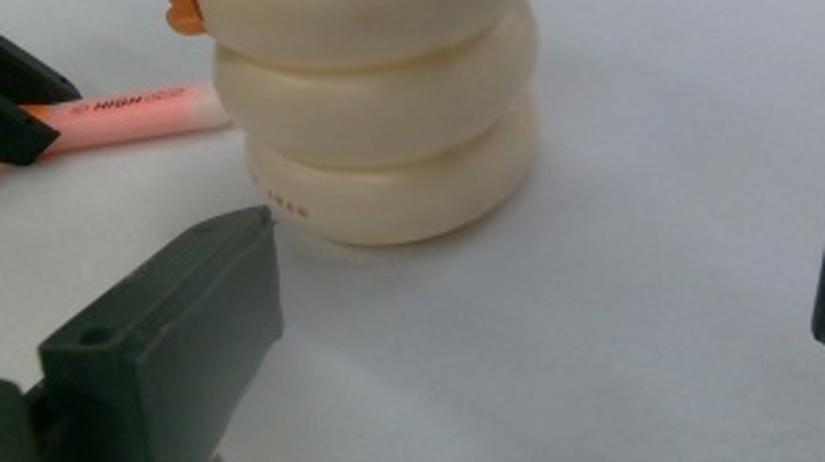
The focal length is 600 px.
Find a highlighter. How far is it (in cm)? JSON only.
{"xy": [164, 112], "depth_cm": 24.2}
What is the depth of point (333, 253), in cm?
19.5
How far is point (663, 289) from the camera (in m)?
0.177
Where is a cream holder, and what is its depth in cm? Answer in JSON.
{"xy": [369, 23], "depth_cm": 14.0}
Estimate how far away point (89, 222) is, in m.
0.213
